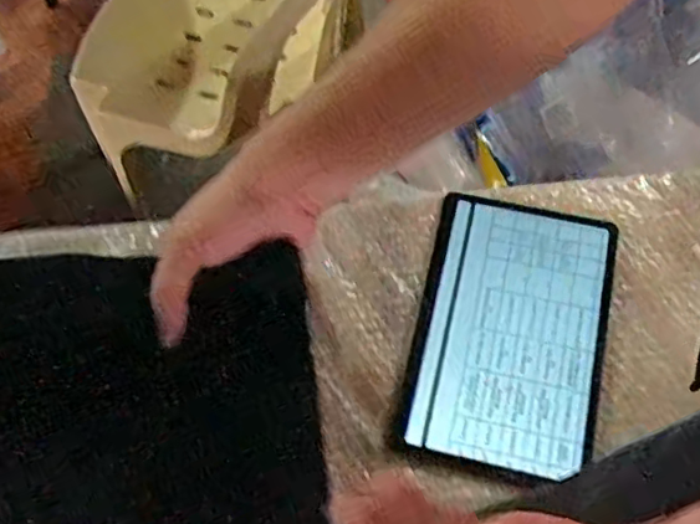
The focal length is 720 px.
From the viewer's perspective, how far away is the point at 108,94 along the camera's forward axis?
3.568ft

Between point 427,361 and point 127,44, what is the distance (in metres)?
0.771

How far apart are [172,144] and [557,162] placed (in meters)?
0.565

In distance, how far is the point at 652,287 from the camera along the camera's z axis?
652mm

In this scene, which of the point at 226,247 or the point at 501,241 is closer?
the point at 226,247

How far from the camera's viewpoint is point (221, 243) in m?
0.396

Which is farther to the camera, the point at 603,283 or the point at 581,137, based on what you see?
the point at 581,137

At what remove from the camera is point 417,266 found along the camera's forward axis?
26.87 inches

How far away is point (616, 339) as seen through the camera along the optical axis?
2.079ft

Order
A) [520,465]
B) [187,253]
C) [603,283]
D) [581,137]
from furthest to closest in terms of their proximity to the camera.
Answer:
[581,137], [603,283], [520,465], [187,253]

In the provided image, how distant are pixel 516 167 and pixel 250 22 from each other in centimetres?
54.5

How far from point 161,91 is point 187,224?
31.32 inches

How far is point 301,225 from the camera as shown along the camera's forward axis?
409 mm

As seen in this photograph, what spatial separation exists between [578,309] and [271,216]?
1.163ft

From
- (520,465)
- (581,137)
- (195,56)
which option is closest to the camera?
(520,465)

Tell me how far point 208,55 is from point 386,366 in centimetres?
70.2

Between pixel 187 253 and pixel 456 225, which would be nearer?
pixel 187 253

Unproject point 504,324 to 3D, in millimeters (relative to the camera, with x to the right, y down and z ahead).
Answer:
(139, 56, 644)

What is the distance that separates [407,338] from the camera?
650 mm

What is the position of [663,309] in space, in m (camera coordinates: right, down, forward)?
(0.281, 0.043, 0.641)

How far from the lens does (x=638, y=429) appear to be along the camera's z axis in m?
0.591

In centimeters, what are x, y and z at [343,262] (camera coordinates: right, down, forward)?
(-0.6, 0.1, 67.0)

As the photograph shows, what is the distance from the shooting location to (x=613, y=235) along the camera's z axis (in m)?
0.676
